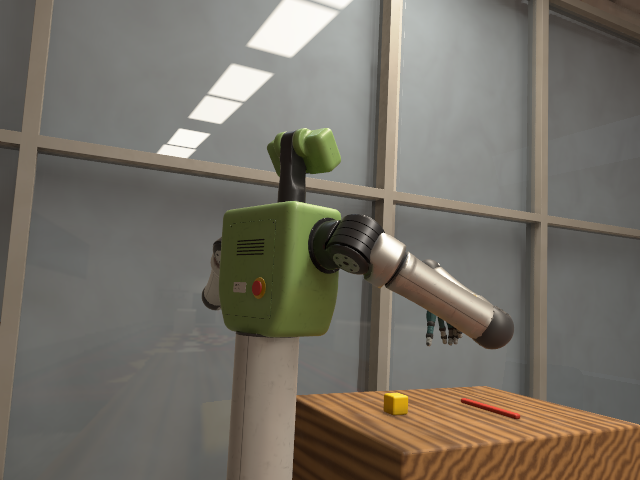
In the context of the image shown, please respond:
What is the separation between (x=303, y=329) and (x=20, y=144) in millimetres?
1537

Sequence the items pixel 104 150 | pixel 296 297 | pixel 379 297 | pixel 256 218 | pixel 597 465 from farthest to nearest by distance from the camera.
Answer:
1. pixel 379 297
2. pixel 104 150
3. pixel 597 465
4. pixel 256 218
5. pixel 296 297

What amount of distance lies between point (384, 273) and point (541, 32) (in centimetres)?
309.5

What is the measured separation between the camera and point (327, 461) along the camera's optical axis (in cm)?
157.1

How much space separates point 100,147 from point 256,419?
4.934ft

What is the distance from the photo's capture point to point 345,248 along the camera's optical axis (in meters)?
1.054

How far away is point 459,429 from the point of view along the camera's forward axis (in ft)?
4.919

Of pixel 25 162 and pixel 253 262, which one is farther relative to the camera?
pixel 25 162

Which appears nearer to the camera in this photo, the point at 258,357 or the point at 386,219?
the point at 258,357

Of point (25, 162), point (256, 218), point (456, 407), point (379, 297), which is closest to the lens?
point (256, 218)

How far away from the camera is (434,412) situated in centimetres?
170.5

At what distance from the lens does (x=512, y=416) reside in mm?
1665

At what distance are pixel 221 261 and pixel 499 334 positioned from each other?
0.665 metres

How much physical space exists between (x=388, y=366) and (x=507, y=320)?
193.4 cm

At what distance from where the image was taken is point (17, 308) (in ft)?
6.517

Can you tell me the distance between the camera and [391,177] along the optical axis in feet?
9.233

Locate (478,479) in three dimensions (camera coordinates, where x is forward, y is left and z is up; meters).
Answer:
(1.350, -0.412, -0.623)

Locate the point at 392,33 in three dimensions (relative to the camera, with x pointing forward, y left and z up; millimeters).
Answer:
(2883, -403, 1147)

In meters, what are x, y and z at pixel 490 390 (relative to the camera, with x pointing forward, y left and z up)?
(2.176, -0.715, -0.631)

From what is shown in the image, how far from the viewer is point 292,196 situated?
1254mm

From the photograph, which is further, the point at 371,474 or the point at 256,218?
the point at 371,474

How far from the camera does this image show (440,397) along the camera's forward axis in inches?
77.48
